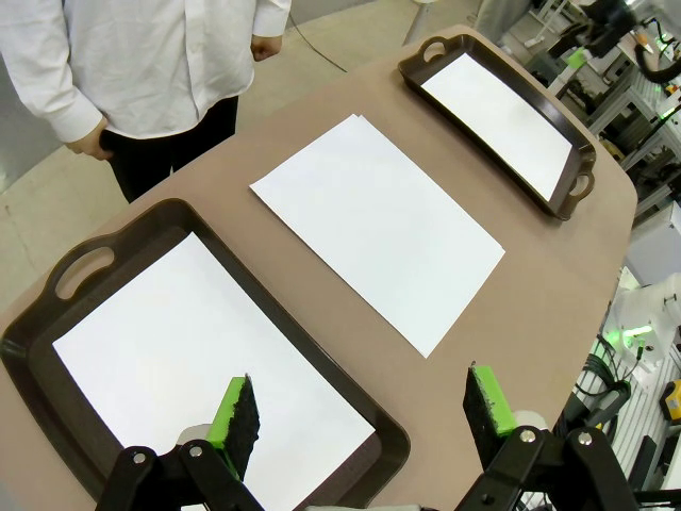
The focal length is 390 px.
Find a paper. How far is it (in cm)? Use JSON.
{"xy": [358, 201], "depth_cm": 49.7}
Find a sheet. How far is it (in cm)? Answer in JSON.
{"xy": [471, 93], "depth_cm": 65.1}
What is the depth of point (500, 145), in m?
0.612
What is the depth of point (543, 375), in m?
0.469
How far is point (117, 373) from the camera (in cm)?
34.0
